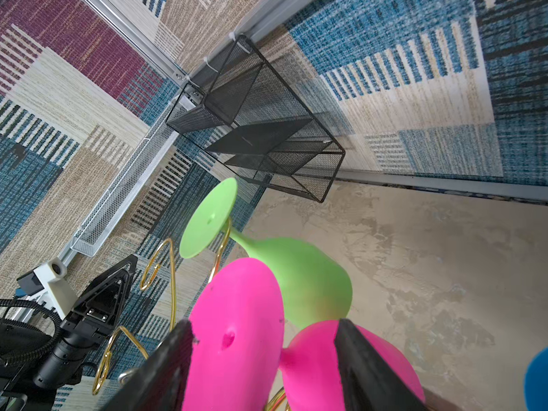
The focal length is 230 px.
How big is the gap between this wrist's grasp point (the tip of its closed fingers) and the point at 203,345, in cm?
4.5

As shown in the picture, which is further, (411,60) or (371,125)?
(371,125)

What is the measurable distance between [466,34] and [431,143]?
177 millimetres

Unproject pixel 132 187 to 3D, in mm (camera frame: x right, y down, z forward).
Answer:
(-372, -45, 592)

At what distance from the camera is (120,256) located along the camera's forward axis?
0.666 meters

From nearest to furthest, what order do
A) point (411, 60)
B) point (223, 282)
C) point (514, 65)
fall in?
1. point (223, 282)
2. point (514, 65)
3. point (411, 60)

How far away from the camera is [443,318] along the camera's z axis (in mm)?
338

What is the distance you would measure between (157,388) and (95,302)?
0.389m

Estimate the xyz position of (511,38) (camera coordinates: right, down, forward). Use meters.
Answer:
(0.236, -0.156, 0.239)

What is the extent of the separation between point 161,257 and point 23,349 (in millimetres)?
410

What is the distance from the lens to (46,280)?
35.1cm

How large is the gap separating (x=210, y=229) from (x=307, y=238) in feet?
1.410

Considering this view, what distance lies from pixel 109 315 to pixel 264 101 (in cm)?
51.2

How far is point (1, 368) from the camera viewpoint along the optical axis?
1.023 feet

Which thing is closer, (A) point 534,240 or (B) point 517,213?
(A) point 534,240

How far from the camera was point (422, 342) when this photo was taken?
339mm

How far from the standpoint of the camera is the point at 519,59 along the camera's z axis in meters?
0.250

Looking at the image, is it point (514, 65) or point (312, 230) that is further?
point (312, 230)

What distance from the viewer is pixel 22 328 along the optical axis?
13.45 inches

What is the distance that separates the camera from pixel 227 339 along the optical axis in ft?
0.371

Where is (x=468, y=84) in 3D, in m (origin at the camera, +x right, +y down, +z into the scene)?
(0.241, -0.141, 0.297)

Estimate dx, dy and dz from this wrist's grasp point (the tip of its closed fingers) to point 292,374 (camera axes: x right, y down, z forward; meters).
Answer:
(0.016, 0.043, 0.042)

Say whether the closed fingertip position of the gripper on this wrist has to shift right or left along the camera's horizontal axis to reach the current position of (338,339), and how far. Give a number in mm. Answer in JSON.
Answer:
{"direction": "right", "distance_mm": 31}

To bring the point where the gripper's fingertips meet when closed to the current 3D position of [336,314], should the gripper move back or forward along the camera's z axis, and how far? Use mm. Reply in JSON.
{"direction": "forward", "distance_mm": 149}

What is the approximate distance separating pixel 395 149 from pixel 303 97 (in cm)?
20.7

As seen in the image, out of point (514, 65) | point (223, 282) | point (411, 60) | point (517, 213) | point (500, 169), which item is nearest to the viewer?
point (223, 282)

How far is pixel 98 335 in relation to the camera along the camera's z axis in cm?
34.4
